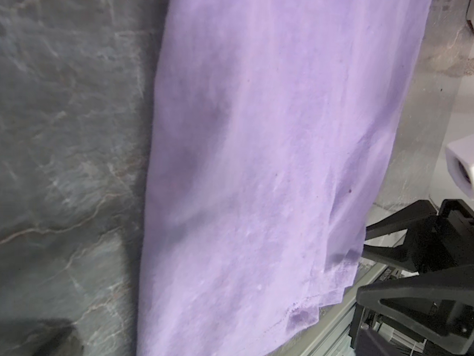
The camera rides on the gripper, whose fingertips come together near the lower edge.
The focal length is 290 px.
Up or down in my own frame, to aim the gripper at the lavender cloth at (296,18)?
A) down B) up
B)

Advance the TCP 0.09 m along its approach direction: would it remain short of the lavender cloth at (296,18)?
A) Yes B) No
B)

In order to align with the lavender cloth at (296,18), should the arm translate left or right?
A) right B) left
A)

